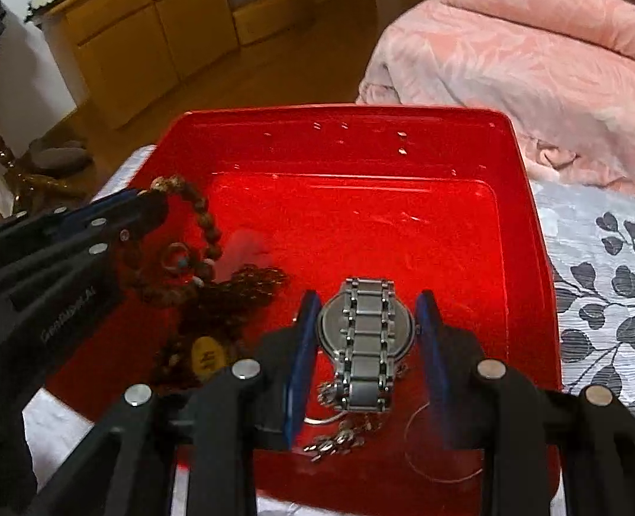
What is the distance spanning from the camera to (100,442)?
58 mm

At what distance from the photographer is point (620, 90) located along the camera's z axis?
389 millimetres

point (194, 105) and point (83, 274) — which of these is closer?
point (83, 274)

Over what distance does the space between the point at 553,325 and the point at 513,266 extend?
0.075 meters

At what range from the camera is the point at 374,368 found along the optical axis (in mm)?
104

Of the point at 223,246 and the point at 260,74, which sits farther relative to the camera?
the point at 260,74

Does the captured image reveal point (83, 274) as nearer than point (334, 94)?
Yes

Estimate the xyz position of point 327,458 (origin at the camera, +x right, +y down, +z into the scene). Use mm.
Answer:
(2, 104, 168)

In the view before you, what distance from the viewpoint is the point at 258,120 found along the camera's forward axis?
0.828ft

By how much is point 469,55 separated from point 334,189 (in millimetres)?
416

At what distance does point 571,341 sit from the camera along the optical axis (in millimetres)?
171

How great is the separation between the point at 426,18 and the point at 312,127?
21.11 inches

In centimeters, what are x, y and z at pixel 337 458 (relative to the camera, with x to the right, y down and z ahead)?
(0.6, 10.4, 16.7)

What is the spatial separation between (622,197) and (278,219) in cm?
27.9

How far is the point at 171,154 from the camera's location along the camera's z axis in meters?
0.256

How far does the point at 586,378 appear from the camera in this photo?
15.7cm

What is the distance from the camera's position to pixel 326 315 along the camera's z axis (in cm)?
11.7
